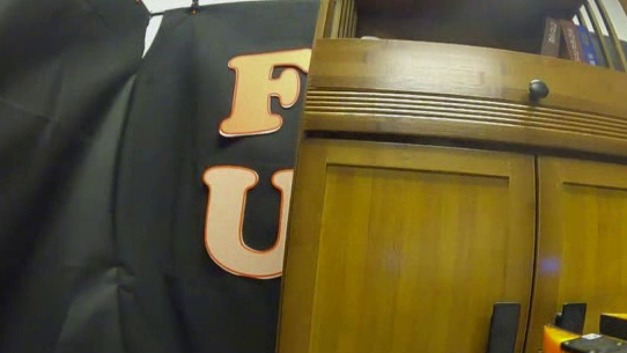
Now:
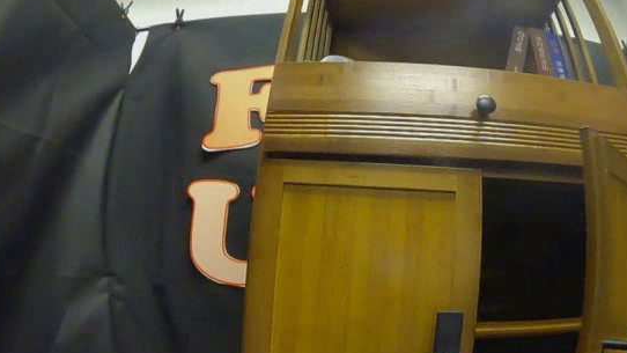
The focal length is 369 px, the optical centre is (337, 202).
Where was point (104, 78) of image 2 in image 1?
[117, 60]
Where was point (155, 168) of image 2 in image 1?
[169, 154]
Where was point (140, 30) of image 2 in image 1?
[154, 14]
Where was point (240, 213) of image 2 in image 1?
[259, 201]
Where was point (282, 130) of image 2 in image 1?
[326, 107]
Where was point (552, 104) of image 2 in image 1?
[598, 93]
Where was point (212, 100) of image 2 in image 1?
[230, 84]
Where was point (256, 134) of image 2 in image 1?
[277, 120]
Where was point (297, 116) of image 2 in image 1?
[341, 93]
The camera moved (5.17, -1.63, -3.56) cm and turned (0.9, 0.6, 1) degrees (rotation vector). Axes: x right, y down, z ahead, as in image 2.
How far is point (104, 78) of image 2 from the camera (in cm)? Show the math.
Same point in image 1: (117, 60)
Lens distortion: too large to triangulate
Depth by eye ≈ 98.5 cm
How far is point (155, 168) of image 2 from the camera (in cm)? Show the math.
Same point in image 1: (169, 154)
Lens distortion: too large to triangulate
Depth by eye ≈ 107.2 cm
